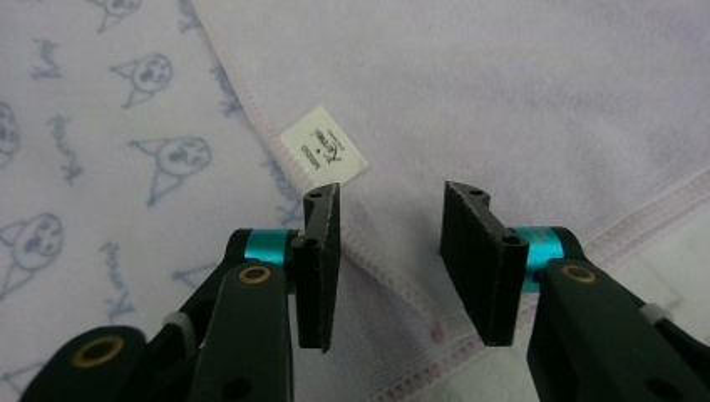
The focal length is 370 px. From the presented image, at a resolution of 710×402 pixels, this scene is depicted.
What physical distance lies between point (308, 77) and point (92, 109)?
10.2 cm

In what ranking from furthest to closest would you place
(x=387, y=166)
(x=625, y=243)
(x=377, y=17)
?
1. (x=377, y=17)
2. (x=387, y=166)
3. (x=625, y=243)

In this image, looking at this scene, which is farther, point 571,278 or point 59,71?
point 59,71

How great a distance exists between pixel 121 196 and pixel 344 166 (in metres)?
0.094

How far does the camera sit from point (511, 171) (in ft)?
0.443

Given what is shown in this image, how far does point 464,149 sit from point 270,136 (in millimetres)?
79

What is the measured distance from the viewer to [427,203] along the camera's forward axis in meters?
0.136

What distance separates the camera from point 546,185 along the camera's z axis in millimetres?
131

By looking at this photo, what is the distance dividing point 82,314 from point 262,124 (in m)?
0.101

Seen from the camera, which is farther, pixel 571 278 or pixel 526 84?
pixel 526 84

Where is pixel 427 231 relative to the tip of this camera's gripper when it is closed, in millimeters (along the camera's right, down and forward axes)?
(17, 4, 14)

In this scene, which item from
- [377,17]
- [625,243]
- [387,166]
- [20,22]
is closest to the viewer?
[625,243]

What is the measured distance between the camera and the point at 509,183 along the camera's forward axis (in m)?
0.134

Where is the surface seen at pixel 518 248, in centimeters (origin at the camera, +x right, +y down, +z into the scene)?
(3.2, 0.9, 7.1)

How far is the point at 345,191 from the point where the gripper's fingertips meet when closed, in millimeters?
32

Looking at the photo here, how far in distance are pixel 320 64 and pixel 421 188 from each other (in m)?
0.073

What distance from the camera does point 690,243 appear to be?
4.58 inches

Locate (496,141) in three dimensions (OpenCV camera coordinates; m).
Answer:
(0.054, -0.023, 0.139)

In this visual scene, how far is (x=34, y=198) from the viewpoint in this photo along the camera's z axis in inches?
6.04

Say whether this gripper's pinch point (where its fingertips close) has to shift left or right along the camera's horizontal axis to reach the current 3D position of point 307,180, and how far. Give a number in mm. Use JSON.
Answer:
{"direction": "left", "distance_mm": 27}

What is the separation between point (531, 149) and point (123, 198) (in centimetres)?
16.4

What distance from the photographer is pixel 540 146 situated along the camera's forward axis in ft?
0.446

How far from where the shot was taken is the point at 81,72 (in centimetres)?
17.6

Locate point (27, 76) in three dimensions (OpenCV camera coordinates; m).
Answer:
(-0.160, -0.061, 0.177)

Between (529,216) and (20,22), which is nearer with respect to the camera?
(529,216)

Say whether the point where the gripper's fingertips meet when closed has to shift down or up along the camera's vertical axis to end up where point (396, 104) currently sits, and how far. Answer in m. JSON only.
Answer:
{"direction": "up", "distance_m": 0.046}

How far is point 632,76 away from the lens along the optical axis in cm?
13.9
